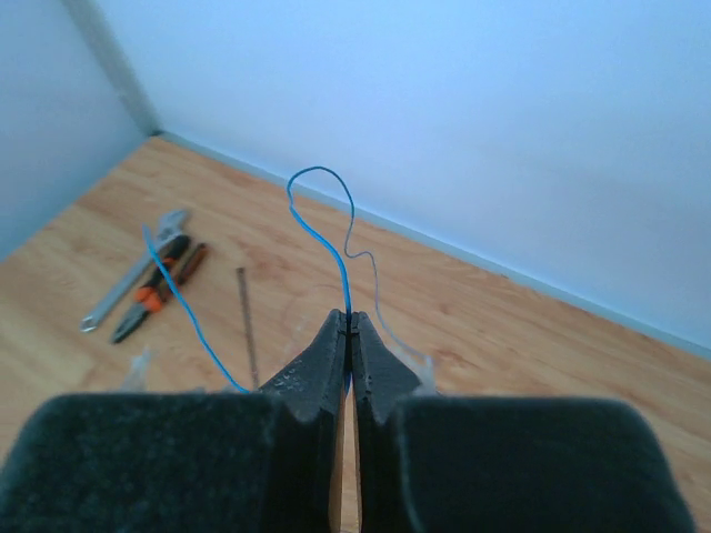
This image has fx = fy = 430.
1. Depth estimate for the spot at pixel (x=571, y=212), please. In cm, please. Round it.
about 51 cm
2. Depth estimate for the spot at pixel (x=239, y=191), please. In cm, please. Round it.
about 78 cm
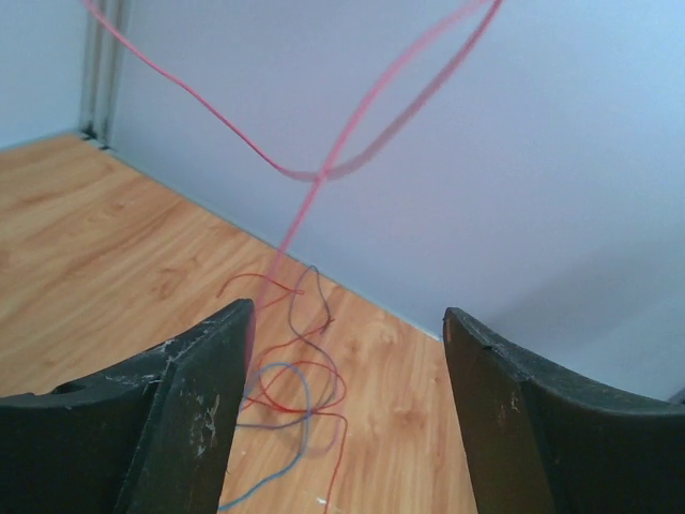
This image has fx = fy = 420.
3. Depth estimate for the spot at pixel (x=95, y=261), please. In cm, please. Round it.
about 45 cm
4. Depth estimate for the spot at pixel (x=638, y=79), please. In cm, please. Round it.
about 46 cm
